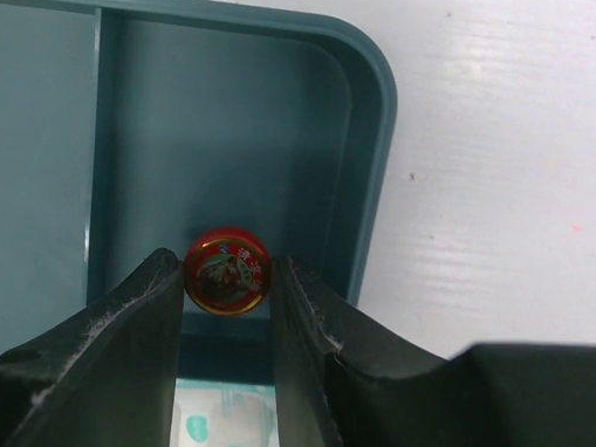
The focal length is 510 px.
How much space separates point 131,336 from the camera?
0.081 metres

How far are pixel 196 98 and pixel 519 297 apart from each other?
133mm

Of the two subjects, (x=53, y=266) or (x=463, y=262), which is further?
(x=463, y=262)

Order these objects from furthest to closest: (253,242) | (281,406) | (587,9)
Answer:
(587,9) → (253,242) → (281,406)

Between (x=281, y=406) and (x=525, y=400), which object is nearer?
(x=525, y=400)

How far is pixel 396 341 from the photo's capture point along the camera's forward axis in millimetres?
84

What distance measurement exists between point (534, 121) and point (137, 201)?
13.1 centimetres

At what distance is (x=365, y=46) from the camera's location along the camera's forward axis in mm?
129

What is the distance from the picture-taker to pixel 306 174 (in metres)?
0.164

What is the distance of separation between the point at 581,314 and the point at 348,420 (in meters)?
0.175

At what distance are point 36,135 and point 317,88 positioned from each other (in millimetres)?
88

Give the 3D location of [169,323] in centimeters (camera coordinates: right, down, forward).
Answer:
(-2.6, 2.0, 10.1)

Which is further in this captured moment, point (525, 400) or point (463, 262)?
point (463, 262)

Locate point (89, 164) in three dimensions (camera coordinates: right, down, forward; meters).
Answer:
(-0.062, -0.017, 0.143)

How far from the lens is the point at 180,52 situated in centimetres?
14.6

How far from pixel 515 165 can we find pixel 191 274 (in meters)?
0.112

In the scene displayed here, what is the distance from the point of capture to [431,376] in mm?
38

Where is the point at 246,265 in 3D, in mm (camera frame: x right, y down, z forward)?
(-15, 12, 141)

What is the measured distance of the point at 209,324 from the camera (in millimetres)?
174

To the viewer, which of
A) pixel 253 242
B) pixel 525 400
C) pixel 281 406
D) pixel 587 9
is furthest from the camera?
pixel 587 9

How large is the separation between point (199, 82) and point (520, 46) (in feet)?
0.327

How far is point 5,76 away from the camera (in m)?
0.139

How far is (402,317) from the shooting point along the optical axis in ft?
0.613
